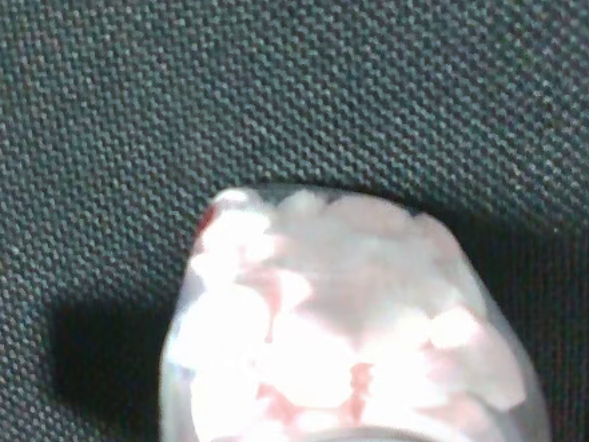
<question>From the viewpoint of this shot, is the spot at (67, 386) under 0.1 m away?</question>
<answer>No</answer>
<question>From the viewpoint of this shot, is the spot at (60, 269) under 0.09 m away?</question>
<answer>No</answer>
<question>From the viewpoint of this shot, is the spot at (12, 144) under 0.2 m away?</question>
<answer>Yes</answer>
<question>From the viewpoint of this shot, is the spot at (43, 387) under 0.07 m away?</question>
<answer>No</answer>
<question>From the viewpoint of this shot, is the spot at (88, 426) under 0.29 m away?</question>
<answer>Yes</answer>
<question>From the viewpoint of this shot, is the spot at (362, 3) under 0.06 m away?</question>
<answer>No</answer>
